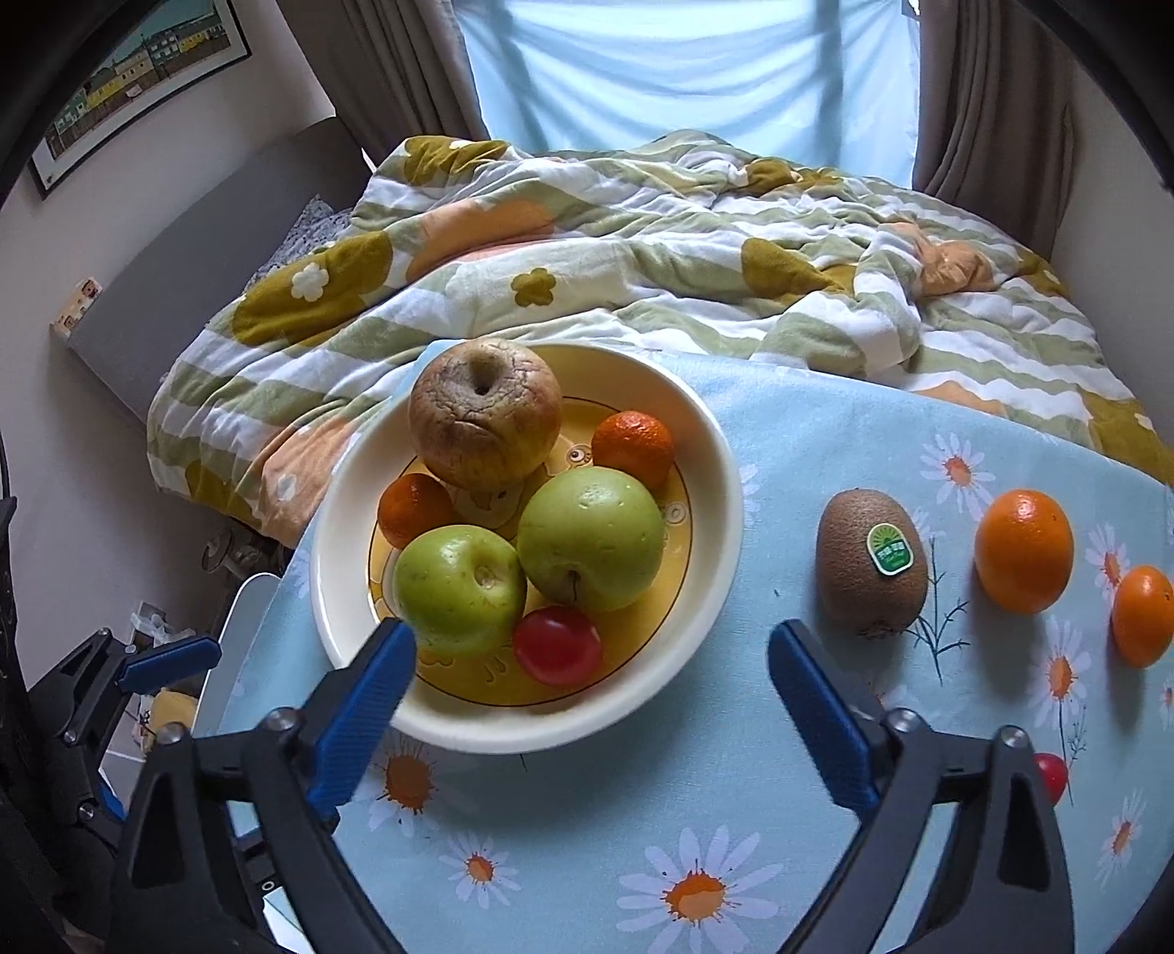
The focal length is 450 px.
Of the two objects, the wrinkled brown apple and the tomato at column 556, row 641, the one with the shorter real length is the tomato.
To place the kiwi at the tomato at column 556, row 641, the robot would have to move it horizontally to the left in the image.
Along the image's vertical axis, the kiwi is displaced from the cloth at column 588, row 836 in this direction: up.
